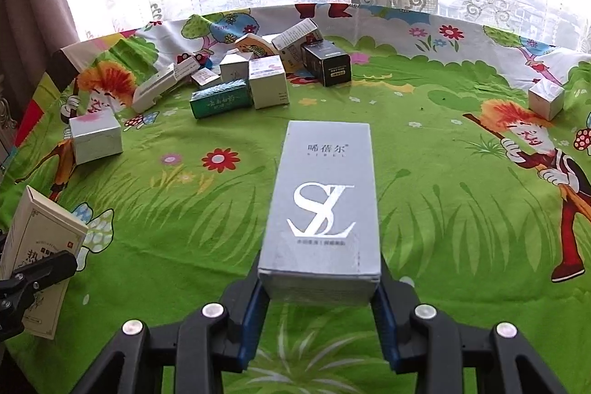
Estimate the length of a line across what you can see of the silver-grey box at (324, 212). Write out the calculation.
Actual size ~ 4.0 cm
Edge pixels: (270, 210), (377, 215)
Apparent size = sqrt((377 - 270)**2 + (215 - 210)**2) = 107 px
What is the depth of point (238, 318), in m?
0.075
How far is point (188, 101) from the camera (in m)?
0.346
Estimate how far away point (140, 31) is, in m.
0.404
